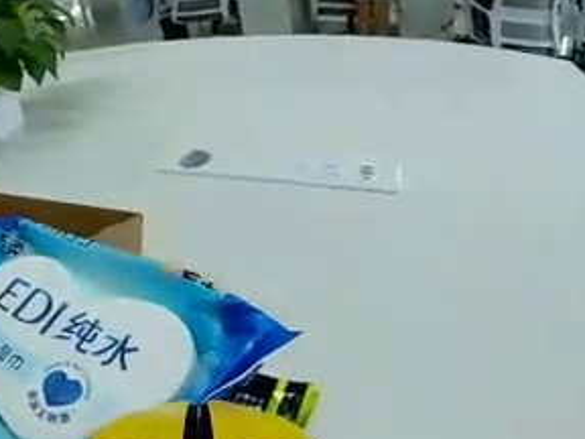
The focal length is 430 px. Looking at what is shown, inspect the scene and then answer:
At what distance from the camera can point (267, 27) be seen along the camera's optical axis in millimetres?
2919

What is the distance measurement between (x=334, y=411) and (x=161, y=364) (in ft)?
0.543

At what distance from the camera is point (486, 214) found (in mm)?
412

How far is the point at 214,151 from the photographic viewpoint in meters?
0.537

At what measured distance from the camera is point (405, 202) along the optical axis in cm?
43.4

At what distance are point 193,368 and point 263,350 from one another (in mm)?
24

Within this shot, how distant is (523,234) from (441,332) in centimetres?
15.5

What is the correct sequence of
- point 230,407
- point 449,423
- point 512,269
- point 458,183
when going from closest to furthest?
point 230,407
point 449,423
point 512,269
point 458,183

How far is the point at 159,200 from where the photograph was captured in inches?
18.11

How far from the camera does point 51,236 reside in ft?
0.579

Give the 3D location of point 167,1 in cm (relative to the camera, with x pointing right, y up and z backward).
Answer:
(-93.0, 177.1, -302.4)

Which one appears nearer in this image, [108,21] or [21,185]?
[21,185]

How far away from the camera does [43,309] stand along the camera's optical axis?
0.149m

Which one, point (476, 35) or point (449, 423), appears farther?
point (476, 35)

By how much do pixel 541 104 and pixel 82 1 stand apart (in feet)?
18.597

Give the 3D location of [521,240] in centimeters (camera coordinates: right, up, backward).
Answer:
(22.7, -2.1, -37.9)

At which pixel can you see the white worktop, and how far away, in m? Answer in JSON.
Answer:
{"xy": [502, 224], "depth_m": 0.398}

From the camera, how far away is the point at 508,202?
16.71 inches
